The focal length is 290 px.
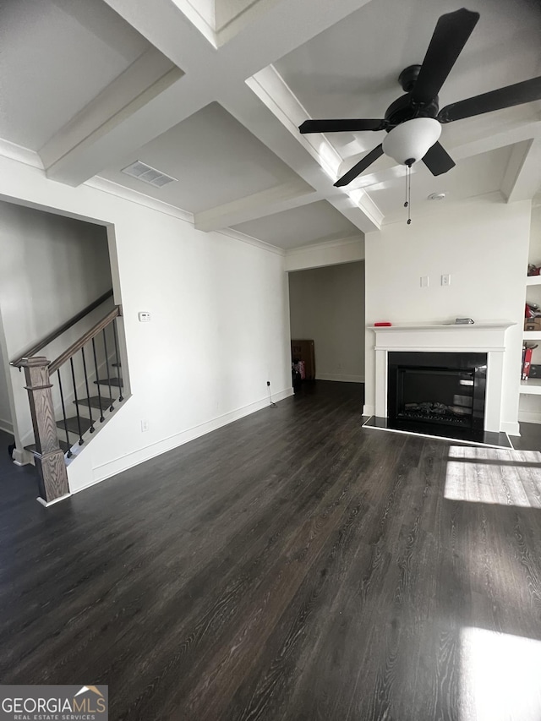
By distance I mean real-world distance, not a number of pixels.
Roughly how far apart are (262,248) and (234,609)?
465 centimetres

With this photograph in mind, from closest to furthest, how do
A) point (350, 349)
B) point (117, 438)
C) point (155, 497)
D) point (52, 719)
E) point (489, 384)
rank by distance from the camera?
point (52, 719) → point (155, 497) → point (117, 438) → point (489, 384) → point (350, 349)

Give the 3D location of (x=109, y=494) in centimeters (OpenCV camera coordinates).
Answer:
(-140, 116, 251)

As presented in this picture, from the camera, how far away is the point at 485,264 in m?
3.37

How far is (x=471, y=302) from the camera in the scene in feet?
11.4

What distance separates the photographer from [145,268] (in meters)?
3.11

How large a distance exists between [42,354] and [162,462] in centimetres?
196

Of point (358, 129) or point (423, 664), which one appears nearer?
point (423, 664)

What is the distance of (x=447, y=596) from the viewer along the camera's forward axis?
4.75 feet

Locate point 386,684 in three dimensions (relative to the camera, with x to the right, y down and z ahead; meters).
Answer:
(0.44, 1.23, 1.10)

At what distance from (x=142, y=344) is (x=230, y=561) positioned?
2243 mm

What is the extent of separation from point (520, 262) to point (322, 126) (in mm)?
2977

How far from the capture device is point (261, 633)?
130 centimetres

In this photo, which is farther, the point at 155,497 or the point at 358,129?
the point at 155,497

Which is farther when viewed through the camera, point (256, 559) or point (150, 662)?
point (256, 559)

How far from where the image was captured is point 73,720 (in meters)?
1.04

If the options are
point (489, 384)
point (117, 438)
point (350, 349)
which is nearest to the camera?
point (117, 438)

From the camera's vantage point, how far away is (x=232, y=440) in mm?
3584

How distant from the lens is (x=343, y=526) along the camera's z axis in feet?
6.48

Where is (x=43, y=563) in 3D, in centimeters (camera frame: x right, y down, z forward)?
(-139, 124, 177)

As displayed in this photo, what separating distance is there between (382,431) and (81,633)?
3.29 meters

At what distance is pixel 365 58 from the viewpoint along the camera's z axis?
157cm

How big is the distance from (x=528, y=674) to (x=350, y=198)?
3.31 meters
